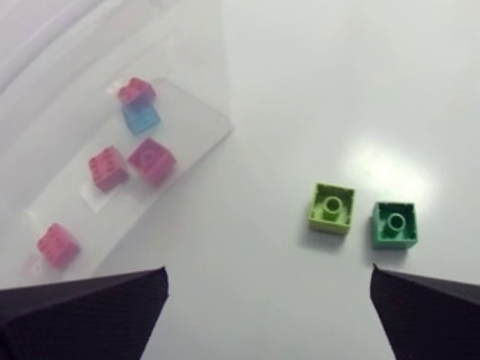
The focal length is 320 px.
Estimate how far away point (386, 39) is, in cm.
34.6
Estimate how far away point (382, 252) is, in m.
0.239
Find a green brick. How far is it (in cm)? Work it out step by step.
Location: (333, 197)
Opposite edges: (327, 232), (336, 185)
Size in pixels = sqrt((336 - 327)**2 + (232 - 185)**2) = 48 px
Actual size ~ 3.7 cm
Depth = focal length * actual size / size in pixels = 320 * 3.7 / 48 = 24.7 cm
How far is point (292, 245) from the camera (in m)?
0.250
